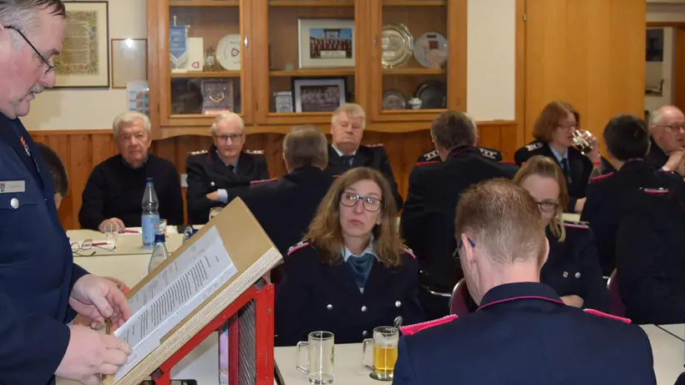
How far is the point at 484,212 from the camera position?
1877mm

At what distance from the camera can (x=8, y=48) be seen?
5.64 ft

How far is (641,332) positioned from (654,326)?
1517 mm

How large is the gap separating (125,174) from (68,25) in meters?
1.54

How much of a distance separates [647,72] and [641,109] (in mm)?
2513

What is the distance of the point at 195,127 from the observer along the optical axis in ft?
19.4

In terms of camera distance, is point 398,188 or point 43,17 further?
point 398,188

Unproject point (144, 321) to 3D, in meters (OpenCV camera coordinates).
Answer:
(-0.36, 0.24, 1.62)

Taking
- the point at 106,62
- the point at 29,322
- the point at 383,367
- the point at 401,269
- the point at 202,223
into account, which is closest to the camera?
the point at 29,322

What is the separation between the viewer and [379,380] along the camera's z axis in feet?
8.16

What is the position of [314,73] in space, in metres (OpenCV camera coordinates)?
(-0.20, -0.82, 6.14)

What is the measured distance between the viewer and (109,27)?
6.06m

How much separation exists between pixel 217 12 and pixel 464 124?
2152 mm

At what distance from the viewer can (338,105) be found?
20.3 feet

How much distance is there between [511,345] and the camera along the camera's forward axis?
165 cm

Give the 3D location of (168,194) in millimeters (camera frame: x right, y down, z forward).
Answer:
(-1031, 10, 5215)

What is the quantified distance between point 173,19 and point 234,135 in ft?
3.72

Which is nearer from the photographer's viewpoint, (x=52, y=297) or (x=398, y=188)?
(x=52, y=297)

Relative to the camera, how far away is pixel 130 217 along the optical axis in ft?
16.5

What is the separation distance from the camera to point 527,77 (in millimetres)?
6839

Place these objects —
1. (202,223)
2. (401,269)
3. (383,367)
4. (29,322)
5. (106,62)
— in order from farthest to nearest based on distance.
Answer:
(106,62), (202,223), (401,269), (383,367), (29,322)

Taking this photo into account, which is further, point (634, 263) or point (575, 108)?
point (575, 108)

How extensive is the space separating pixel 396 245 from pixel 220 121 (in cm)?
230
